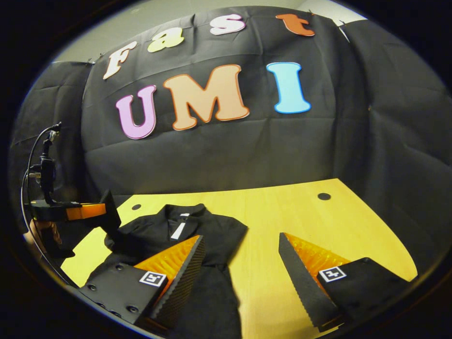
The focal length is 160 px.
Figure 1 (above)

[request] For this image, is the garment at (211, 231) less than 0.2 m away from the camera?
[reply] nope
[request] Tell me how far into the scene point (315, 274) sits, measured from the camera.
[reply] 0.064 m
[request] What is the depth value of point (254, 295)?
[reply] 0.217 m
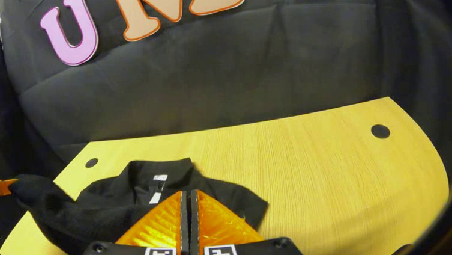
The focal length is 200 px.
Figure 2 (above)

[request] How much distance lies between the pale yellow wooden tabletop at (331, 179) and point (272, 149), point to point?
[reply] 0.167 m
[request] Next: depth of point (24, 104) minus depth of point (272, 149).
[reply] 0.155 m
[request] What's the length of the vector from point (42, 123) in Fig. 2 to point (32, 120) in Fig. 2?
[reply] 0.101 m
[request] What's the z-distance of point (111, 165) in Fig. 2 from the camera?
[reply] 0.531 m
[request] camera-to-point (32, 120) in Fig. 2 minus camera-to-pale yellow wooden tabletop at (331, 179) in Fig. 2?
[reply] 0.334 m
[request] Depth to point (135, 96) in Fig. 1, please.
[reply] 0.680 m
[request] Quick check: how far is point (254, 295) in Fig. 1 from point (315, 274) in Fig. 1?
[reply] 0.263 m
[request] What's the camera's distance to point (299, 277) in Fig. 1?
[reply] 0.076 m
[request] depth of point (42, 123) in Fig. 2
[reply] 0.676 m
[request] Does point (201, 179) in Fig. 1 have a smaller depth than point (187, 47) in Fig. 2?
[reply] nope
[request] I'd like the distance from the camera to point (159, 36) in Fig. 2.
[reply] 0.471 m
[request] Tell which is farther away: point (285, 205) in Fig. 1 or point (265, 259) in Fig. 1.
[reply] point (285, 205) in Fig. 1
